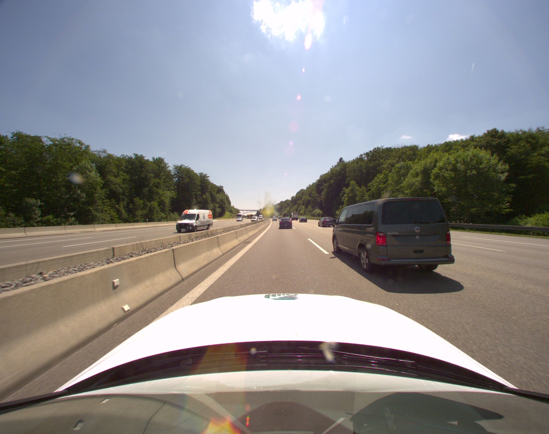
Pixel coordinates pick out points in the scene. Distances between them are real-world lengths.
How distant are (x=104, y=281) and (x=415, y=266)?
509cm

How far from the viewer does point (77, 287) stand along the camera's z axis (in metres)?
2.67

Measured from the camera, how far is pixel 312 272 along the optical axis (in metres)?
5.57

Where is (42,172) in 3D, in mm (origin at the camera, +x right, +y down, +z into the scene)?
(-51818, -9354, 45144)

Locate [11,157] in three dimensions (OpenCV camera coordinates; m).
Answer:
(-57.52, -12.31, 44.30)

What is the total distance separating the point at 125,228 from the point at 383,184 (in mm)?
54347

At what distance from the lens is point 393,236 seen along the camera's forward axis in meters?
4.17

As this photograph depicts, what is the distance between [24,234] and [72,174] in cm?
4835

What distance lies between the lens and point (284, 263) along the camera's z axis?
674 cm

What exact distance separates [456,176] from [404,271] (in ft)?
94.8

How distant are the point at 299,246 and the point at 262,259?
3373 mm

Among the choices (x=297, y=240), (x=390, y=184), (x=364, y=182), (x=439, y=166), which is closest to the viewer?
(x=297, y=240)

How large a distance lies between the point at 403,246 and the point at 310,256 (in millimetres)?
4362

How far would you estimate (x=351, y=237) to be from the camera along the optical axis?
256 inches

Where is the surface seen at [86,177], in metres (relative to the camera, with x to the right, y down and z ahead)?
(-47.95, -9.30, 51.22)

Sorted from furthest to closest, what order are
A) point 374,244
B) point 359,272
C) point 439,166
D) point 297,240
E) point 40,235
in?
point 439,166
point 40,235
point 297,240
point 359,272
point 374,244

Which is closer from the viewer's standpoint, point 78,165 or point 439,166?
point 439,166

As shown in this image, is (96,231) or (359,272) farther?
(96,231)

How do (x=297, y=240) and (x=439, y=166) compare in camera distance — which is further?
(x=439, y=166)

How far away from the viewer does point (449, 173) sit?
25.8m

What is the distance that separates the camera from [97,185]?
174ft

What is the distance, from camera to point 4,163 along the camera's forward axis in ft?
139

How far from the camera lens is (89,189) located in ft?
184
